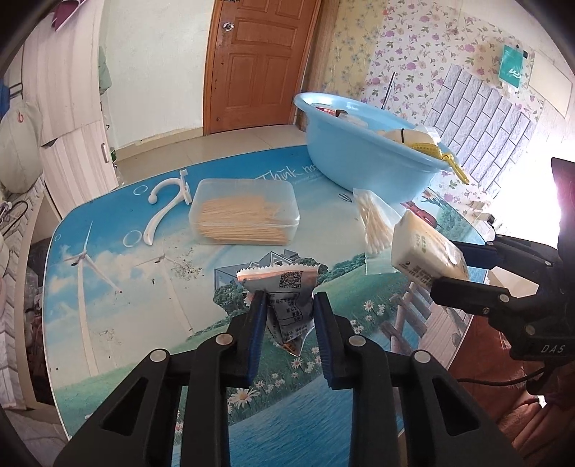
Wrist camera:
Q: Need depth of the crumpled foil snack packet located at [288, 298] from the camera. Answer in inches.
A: Approx. 4.7in.
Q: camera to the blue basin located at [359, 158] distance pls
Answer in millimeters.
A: Approx. 217mm.
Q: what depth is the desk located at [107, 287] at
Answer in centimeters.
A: Approx. 13.4cm.
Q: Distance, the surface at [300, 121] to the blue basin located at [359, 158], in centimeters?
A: Approx. 193.8cm.
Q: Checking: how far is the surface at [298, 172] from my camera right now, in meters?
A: Approx. 0.292m.
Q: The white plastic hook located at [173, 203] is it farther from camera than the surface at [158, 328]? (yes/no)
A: Yes.
